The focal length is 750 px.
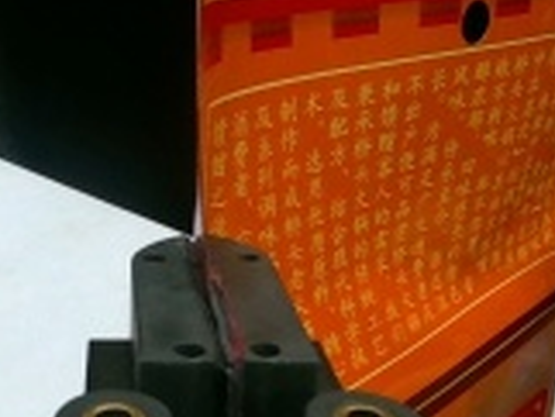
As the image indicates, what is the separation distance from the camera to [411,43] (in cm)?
15.3

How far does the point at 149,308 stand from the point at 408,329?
10.6cm

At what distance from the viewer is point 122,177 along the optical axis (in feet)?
3.870

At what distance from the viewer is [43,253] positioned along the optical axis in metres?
0.453

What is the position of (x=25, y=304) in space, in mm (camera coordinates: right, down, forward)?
(-141, 54, 403)

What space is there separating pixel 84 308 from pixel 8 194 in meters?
0.139

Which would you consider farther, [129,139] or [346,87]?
[129,139]

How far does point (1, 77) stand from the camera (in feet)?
4.084

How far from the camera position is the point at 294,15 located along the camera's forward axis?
0.128 meters

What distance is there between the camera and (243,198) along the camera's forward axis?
0.134 metres

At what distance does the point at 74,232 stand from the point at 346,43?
1.235 ft

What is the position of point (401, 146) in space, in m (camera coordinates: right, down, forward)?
(0.025, -0.013, 0.164)

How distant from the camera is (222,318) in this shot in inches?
3.52

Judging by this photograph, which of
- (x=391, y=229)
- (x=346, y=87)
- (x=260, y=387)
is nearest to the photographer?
(x=260, y=387)

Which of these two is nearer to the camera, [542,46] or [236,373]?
[236,373]

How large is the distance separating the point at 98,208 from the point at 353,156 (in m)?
0.392

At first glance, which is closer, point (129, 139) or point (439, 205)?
point (439, 205)

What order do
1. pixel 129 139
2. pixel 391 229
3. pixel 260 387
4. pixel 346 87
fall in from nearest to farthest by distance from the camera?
pixel 260 387 < pixel 346 87 < pixel 391 229 < pixel 129 139

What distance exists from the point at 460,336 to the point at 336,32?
9.6cm

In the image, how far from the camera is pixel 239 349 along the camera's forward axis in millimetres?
80

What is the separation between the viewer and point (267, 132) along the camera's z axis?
133 millimetres

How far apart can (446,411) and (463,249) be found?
0.045 meters

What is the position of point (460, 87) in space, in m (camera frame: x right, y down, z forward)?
(0.037, -0.025, 0.170)
